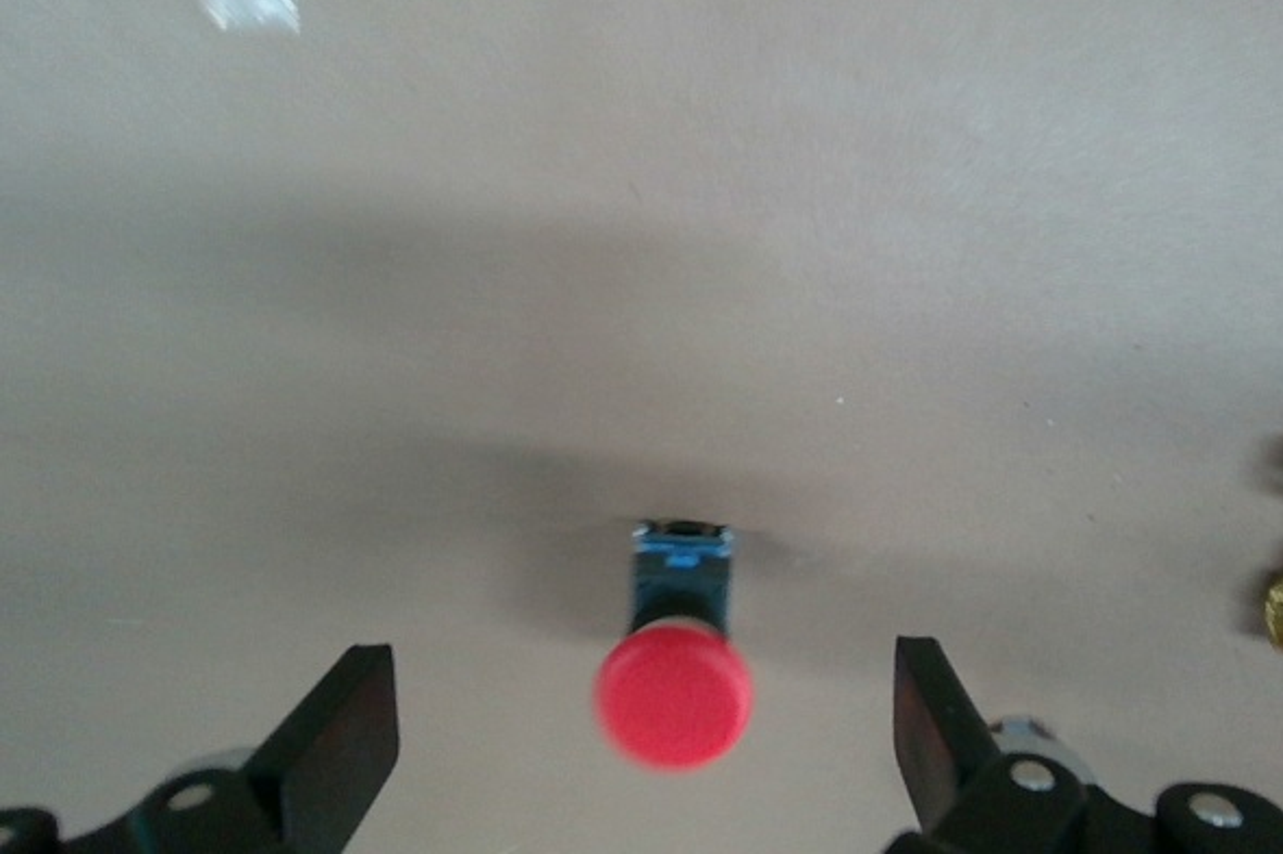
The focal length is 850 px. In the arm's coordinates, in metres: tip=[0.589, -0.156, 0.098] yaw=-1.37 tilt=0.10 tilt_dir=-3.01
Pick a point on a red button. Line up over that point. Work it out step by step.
Red button: pixel (675, 698)
Where the gripper would land: (673, 472)
Gap right in the picture: about 0.003 m
Gap up in the picture: about -0.031 m
Picture right, in the arm's axes = (cos(yaw), sin(yaw)) = (cos(-1.37), sin(-1.37)) = (0.199, -0.980)
Picture up, in the arm's axes = (-sin(yaw), cos(yaw)) = (0.980, 0.199)
Move = gap right * picture right + gap up * picture up = 0.003 * (0.199, -0.980) + (-0.031) * (0.980, 0.199) = (-0.030, -0.009) m
New position = tip + move = (0.589, -0.156) + (-0.030, -0.009) = (0.559, -0.165) m
Length of the move = sqrt((-0.030)^2 + (-0.009)^2) = 0.031 m
Already lined up (within 0.02 m)? 0.031 >= 0.02, so no
